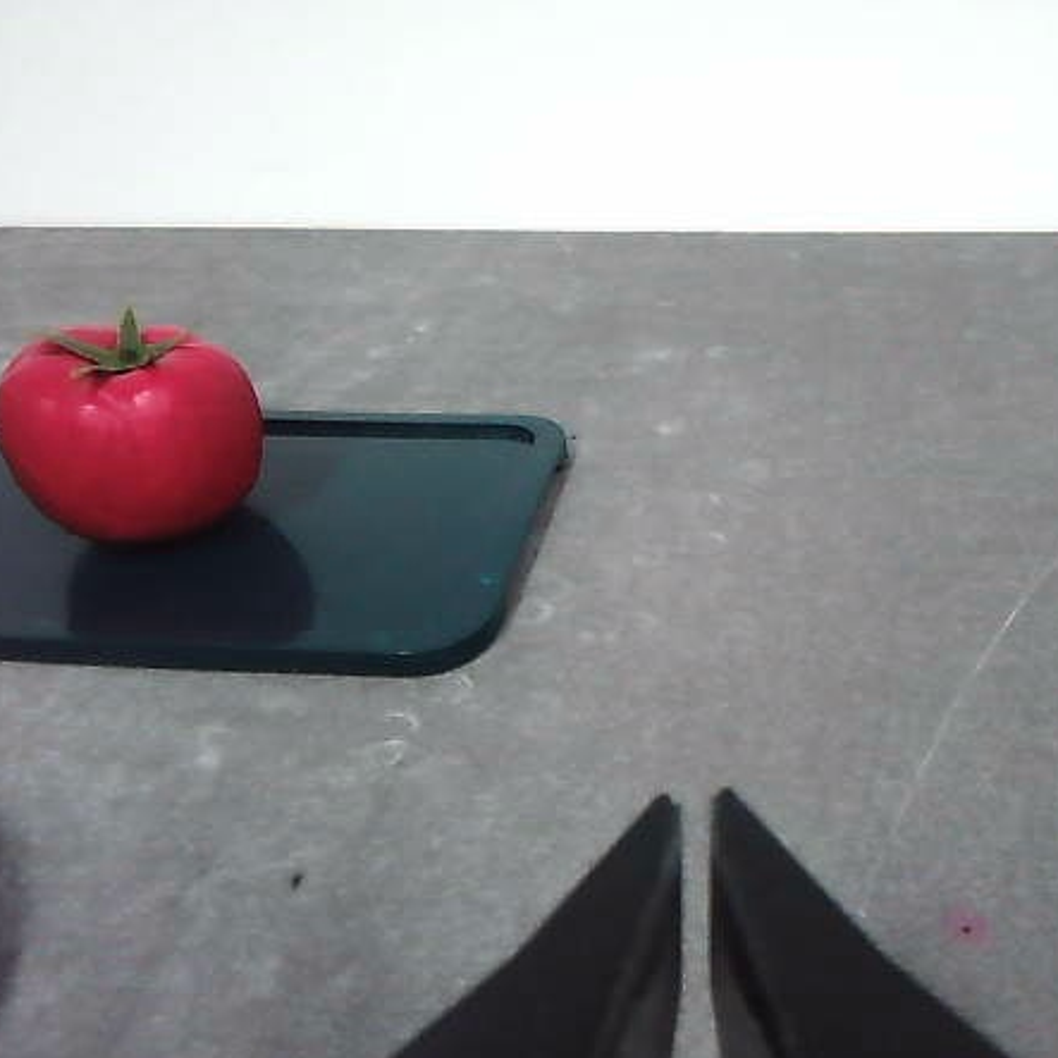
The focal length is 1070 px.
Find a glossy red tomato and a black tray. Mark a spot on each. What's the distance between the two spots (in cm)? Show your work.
Glossy red tomato: at (127, 428), depth ≈ 34.2 cm
Black tray: at (376, 550), depth ≈ 37.5 cm
Difference across the image ≈ 7.8 cm
Depth difference = 37.5 − 34.2 = 3.3 cm
Straight-line distance = √(difference across the image² + depth difference²) = √(7.8² + 3.3²) = 8.5 cm
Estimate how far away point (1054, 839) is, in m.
0.269
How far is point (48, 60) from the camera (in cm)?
65.4
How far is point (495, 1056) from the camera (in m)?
0.073
